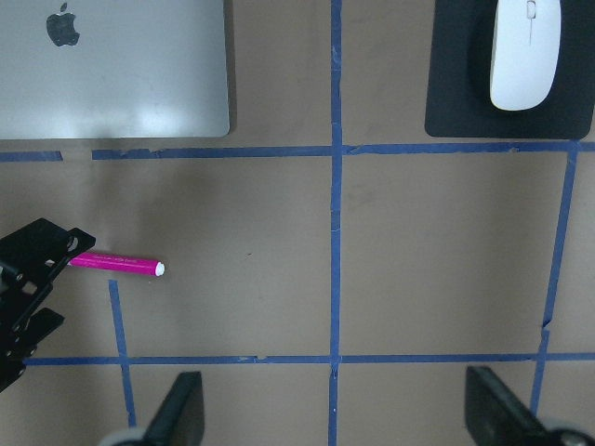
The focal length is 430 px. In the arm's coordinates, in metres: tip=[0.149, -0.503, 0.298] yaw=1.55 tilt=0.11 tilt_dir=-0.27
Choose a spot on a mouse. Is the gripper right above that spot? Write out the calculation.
Mouse: pixel (527, 25)
Where the gripper would land: (319, 220)
Gap right in the image ≈ 0.185 m
Gap up in the image ≈ 0.183 m
Image right, in the arm's axes = (cos(yaw), sin(yaw)) = (cos(1.55), sin(1.55)) = (0.021, 1.000)
Image up, in the arm's axes = (-sin(yaw), cos(yaw)) = (-1.000, 0.021)
Move = gap right * image right + gap up * image up = 0.185 * (0.021, 1.000) + 0.183 * (-1.000, 0.021) = (-0.179, 0.189) m
Target = tip + move = (0.149, -0.503) + (-0.179, 0.189) = (-0.030, -0.314) m
Length of the move = sqrt((-0.179)^2 + 0.189^2) = 0.260 m
Lined up (within 0.02 m)? 0.260 >= 0.02, so no
